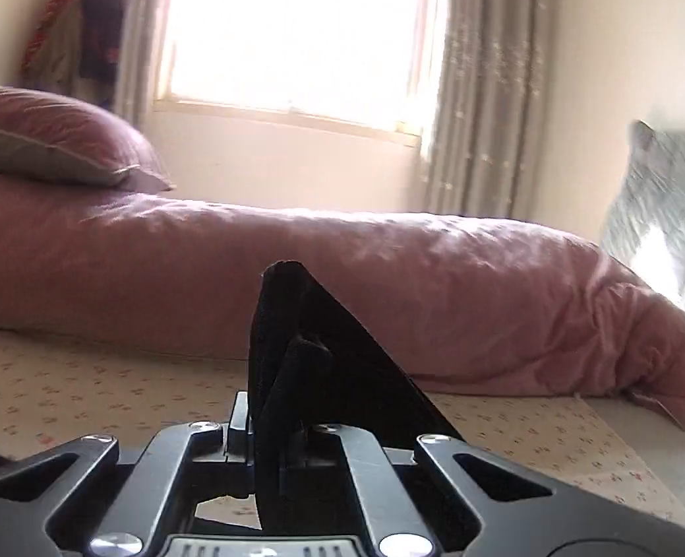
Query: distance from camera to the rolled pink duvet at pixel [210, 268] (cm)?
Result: 56.3 centimetres
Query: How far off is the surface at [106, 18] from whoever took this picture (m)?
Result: 2.104 metres
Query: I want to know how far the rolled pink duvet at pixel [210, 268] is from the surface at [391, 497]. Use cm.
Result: 51.8 centimetres
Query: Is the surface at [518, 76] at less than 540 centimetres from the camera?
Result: yes
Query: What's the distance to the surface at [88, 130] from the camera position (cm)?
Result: 58.9 centimetres
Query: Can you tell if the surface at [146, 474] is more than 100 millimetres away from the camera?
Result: no
